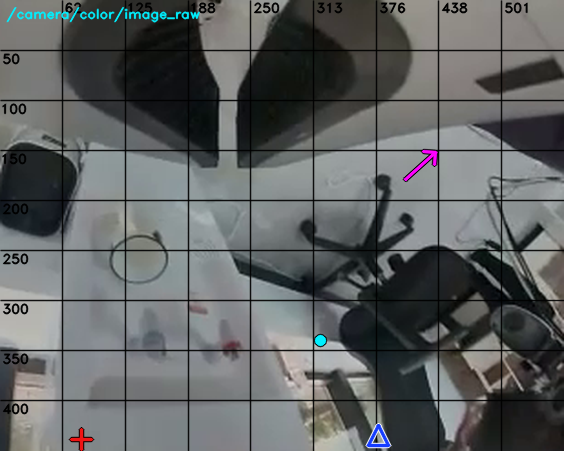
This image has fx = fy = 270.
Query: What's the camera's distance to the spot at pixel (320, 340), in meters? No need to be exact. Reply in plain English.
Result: Roughly 1.2 m.
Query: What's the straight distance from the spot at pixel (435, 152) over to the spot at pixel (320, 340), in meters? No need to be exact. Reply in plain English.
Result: Just about 1.1 m.
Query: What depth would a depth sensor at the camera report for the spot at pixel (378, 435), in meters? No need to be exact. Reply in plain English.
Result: It's 1.4 m away.
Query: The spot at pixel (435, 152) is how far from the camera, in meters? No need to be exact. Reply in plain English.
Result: Maybe 1.4 m.
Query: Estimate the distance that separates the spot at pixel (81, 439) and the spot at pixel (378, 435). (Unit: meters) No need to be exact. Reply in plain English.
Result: About 1.8 m, straight-line.
